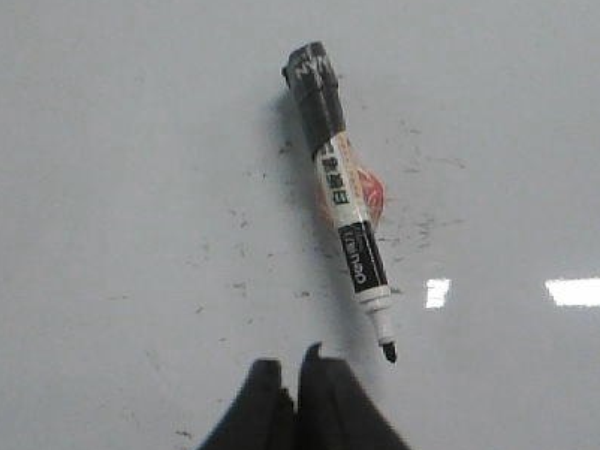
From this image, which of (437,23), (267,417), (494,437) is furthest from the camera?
(437,23)

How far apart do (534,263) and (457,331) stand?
0.045m

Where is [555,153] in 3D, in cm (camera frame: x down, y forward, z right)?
(-3.2, 32.8, 11.4)

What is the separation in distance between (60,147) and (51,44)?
0.051m

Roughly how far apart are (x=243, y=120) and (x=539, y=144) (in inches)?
5.31

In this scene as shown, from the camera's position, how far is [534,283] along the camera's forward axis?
1.053 feet

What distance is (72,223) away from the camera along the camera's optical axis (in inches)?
13.56

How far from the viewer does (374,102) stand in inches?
13.37

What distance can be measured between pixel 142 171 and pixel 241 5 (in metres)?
0.092

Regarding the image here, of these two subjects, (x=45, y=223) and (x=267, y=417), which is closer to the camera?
(x=267, y=417)

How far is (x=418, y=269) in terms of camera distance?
32.7 centimetres

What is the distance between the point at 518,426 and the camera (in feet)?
1.027

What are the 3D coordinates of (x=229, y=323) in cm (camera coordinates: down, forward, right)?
(4.5, 33.1, -3.2)

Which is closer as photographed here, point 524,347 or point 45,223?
point 524,347

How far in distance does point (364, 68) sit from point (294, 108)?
38mm

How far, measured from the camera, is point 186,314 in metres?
0.333

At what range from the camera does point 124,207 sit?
343mm

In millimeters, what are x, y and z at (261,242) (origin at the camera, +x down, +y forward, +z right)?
(8, 334, -18)

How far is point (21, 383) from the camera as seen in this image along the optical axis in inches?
13.26

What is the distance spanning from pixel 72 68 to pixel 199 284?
4.81 inches

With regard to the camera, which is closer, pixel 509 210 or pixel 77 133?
pixel 509 210

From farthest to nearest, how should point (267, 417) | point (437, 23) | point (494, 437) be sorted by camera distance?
point (437, 23), point (494, 437), point (267, 417)

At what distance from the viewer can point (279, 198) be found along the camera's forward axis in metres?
0.337
